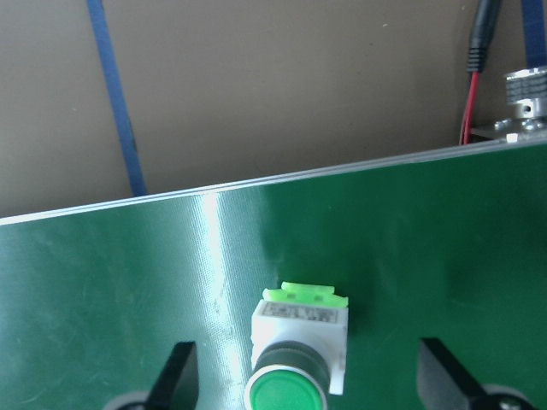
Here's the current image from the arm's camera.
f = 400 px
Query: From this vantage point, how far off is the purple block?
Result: I don't see any purple block in this image.
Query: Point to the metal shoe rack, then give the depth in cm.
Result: This image doesn't seem to have a metal shoe rack in it.
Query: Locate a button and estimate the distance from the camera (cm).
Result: <298, 359>, 14.8 cm
